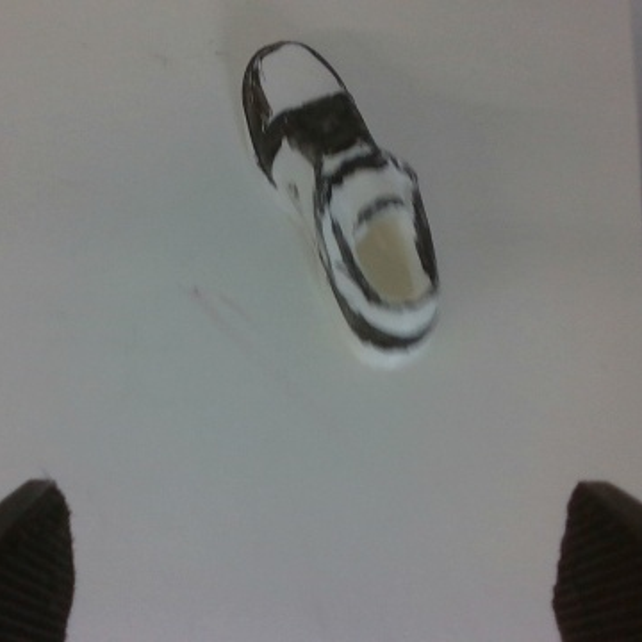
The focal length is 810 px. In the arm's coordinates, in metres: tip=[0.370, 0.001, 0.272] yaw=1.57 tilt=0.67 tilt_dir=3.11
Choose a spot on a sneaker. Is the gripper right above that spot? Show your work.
Sneaker: at (348, 197)
Going straight down, the gripper lands at: (275, 567)
Gap right in the picture ≈ 0.028 m
Gap up in the picture ≈ 0.146 m
Picture right, in the arm's axes = (cos(yaw), sin(yaw)) = (cos(1.57), sin(1.57)) = (0.001, 1.000)
Picture up, in the arm's axes = (-sin(yaw), cos(yaw)) = (-1.000, 0.001)
Move = gap right × picture right + gap up × picture up = 0.028 × (0.001, 1.000) + 0.146 × (-1.000, 0.001) = (-0.146, 0.028) m
New position = tip + move = (0.370, 0.001) + (-0.146, 0.028) = (0.224, 0.029) m
Distance to move = √((-0.146)² + 0.028²) = 0.149 m
Lined up (within 0.02 m)? 0.149 ≥ 0.02, so no
